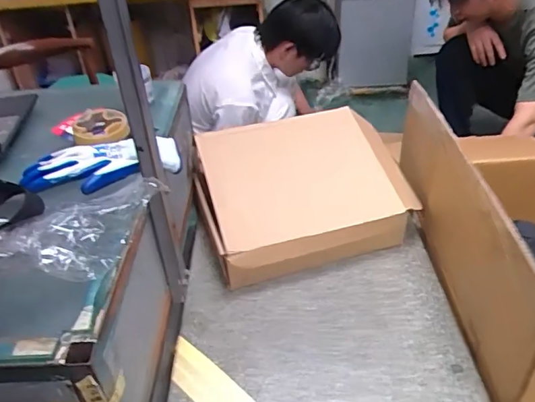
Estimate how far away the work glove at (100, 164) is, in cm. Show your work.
Opposite edges: (21, 179), (181, 158)
True size ≈ 21.9 cm
Size in pixels = √((181 - 21)² + (179 - 158)²) = 161 px
Focal length ≈ 480 px
Distance from the camera = focal length × true size / size in pixels = 480 × 21.9 / 161 = 65.3 cm
